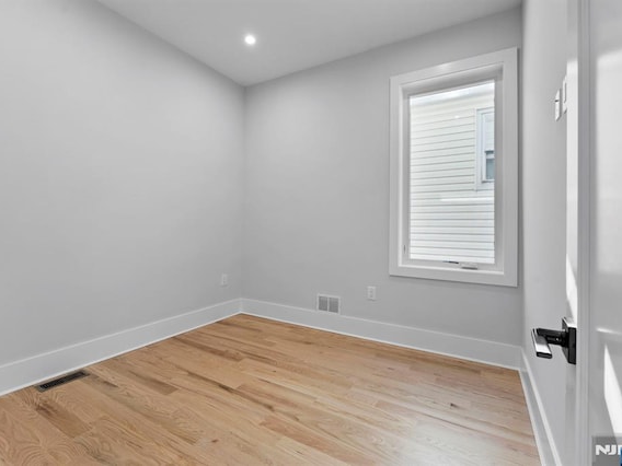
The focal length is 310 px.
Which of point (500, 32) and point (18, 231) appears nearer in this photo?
point (18, 231)

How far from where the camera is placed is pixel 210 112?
330 centimetres

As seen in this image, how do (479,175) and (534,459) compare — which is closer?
(534,459)

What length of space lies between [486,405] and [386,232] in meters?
1.48

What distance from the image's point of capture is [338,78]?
122 inches

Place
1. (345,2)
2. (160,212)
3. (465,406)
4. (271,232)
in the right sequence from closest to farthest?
(465,406), (345,2), (160,212), (271,232)

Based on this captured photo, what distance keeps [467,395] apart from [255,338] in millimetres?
1751

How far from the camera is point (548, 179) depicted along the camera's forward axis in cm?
139

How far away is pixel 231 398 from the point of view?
187cm

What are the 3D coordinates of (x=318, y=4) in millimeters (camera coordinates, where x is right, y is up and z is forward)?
(53, 1728, 2342)

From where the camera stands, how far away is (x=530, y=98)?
6.26 feet

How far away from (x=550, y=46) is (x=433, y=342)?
2.14 m

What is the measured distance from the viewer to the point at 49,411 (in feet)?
5.65

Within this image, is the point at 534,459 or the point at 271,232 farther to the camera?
the point at 271,232

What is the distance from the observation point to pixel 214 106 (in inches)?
131

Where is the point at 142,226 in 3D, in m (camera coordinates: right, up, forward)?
(-1.46, 0.05, 2.69)

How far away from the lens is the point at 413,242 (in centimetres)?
282

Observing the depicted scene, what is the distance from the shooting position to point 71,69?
222cm

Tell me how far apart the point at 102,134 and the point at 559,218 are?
2934mm

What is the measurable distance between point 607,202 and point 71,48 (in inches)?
121

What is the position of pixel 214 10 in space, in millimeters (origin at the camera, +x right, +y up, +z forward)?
(-763, 1752, 2433)

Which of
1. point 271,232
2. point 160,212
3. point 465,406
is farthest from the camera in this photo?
point 271,232

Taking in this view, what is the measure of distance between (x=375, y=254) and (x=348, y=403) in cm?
139
